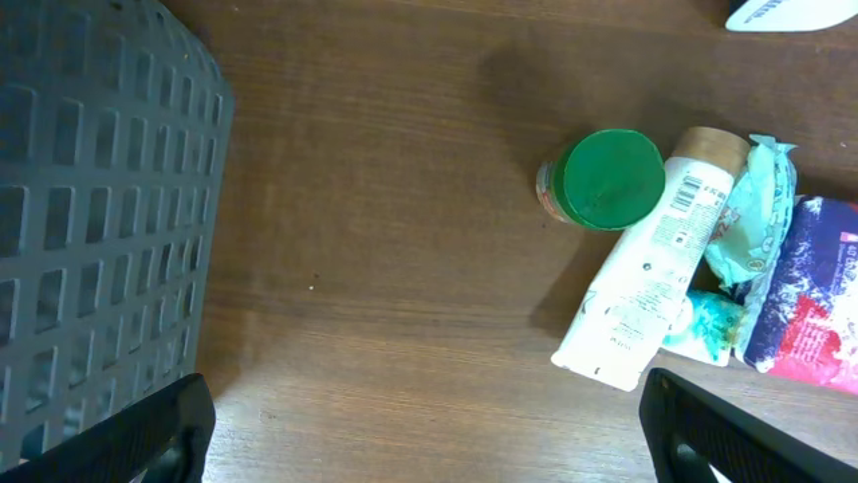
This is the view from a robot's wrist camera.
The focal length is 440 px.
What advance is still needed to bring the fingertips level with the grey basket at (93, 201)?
About 12.4 cm.
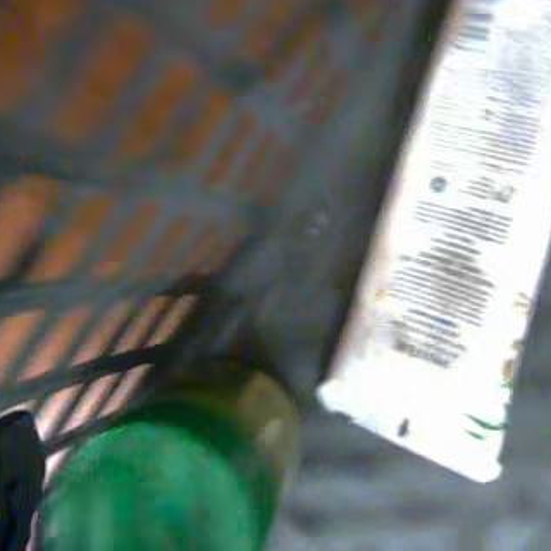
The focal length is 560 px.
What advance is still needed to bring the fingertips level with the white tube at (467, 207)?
About 11.6 cm.
